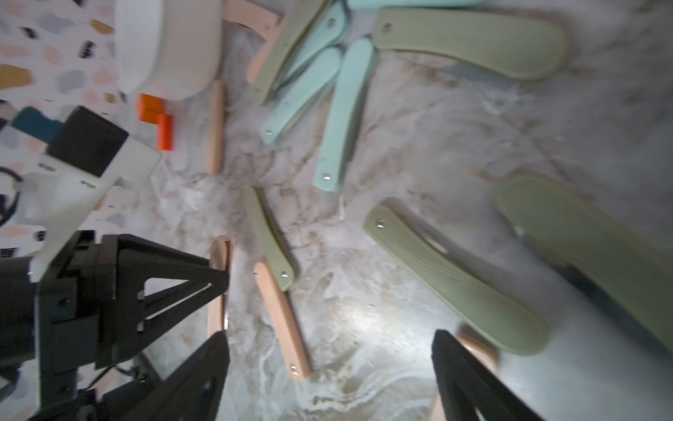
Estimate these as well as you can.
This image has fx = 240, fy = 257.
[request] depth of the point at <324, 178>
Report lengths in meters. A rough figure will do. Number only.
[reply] 0.17
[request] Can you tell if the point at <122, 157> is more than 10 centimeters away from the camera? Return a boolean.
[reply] true
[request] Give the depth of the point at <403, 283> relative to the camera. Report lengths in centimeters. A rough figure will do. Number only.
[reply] 15
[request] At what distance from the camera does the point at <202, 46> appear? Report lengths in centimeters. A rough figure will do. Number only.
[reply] 25
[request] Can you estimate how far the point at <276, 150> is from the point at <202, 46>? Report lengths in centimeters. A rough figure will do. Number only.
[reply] 15
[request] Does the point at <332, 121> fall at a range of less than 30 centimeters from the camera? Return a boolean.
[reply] true
